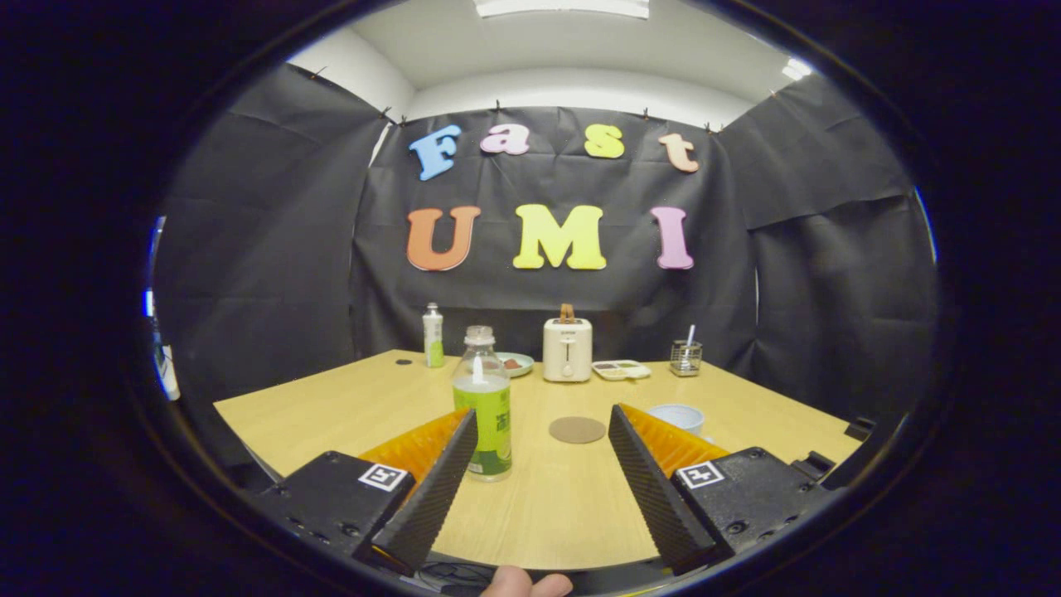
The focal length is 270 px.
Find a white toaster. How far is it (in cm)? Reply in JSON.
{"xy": [567, 350], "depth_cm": 66.1}
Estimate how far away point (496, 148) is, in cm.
102.1
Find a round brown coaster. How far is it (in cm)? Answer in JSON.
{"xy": [577, 430], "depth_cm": 38.1}
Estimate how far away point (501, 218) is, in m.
1.006
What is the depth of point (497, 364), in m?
0.264
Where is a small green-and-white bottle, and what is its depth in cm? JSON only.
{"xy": [433, 334], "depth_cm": 73.5}
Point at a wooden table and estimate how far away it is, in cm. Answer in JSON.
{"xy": [332, 406], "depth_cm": 34.6}
